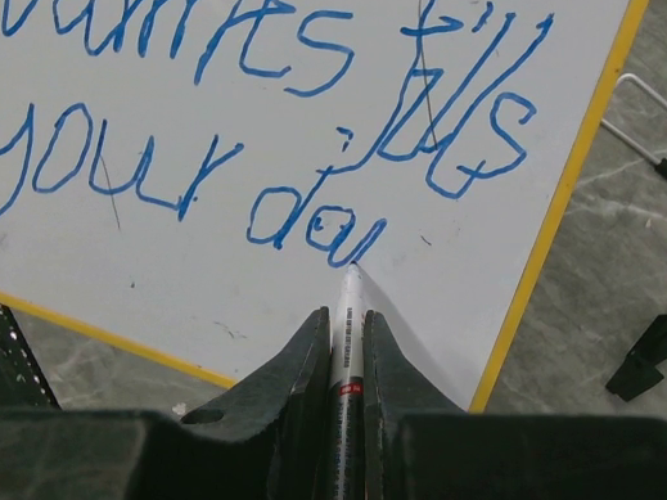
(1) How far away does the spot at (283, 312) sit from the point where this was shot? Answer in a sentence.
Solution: The distance between the camera and the spot at (283, 312) comes out to 19.7 centimetres.
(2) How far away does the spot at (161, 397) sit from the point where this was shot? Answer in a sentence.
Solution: The distance between the camera and the spot at (161, 397) comes out to 37.2 centimetres.
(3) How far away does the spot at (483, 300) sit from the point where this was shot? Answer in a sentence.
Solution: The distance between the camera and the spot at (483, 300) comes out to 19.0 centimetres.
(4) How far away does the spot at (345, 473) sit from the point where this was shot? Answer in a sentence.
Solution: The distance between the camera and the spot at (345, 473) comes out to 9.7 centimetres.
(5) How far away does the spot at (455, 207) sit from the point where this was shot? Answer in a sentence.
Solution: The distance between the camera and the spot at (455, 207) comes out to 17.3 centimetres.
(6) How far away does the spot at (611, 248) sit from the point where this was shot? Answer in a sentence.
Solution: The distance between the camera and the spot at (611, 248) comes out to 37.8 centimetres.
